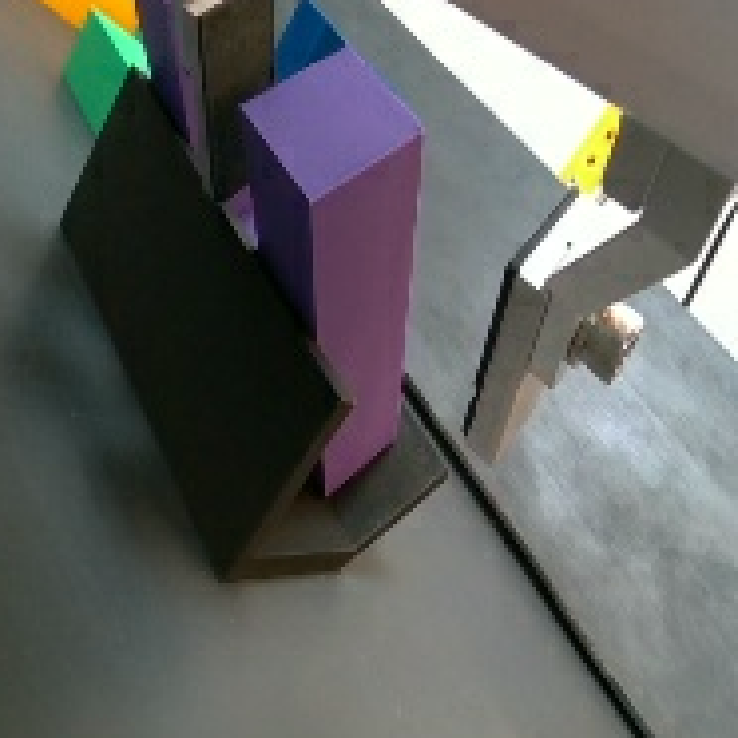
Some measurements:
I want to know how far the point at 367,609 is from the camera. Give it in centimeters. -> 19.9 cm.
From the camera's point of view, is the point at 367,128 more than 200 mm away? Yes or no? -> No.
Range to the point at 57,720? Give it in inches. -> 3.9 in.
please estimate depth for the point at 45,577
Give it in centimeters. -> 11.5 cm.
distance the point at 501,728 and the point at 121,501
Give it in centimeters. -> 14.5 cm.
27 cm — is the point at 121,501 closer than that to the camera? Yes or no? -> Yes.
